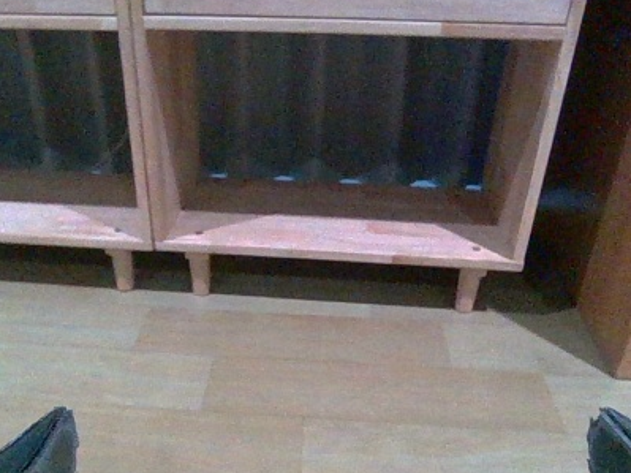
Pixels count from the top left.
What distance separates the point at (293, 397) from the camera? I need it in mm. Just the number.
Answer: 900
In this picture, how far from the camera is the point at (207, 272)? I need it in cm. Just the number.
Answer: 111.2
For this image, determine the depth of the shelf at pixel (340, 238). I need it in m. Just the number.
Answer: 1.098
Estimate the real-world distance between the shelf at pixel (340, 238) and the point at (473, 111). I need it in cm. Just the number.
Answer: 38.3
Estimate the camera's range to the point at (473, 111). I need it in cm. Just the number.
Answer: 124.7
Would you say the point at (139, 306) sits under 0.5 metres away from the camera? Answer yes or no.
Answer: No
